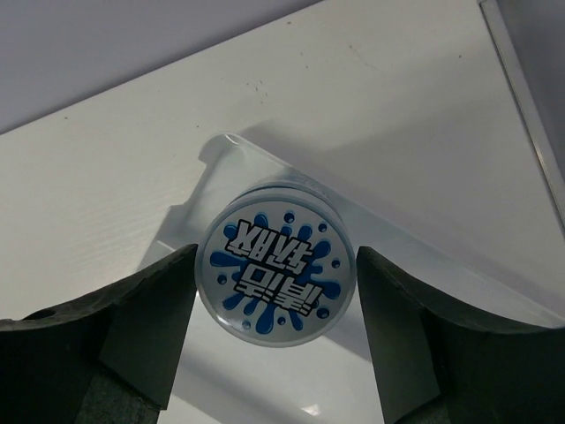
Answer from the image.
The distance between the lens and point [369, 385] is 9.3 in.
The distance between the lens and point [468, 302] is 9.1 in.
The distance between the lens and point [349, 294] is 5.2 in.
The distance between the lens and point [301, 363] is 9.4 in.
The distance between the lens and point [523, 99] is 9.1 in.
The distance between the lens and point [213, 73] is 9.4 in.
